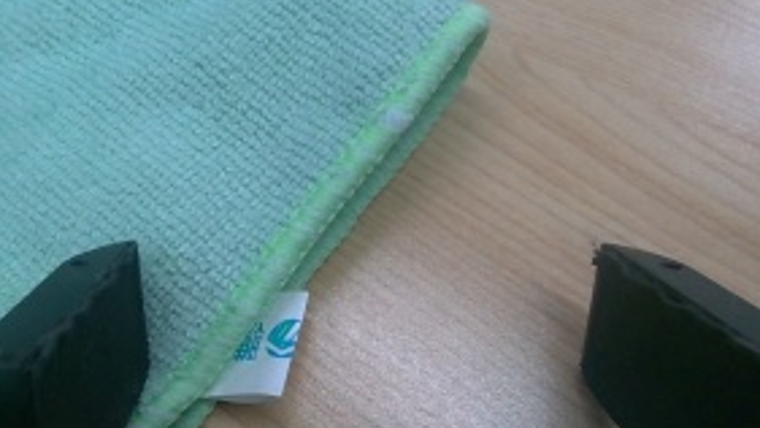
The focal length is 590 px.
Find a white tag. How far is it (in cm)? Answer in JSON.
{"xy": [250, 386], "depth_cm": 10.0}
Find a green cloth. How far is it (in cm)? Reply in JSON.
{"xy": [163, 82], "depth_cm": 10.4}
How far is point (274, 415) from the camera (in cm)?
10.2
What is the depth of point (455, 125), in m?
0.128
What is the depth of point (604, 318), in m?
0.084
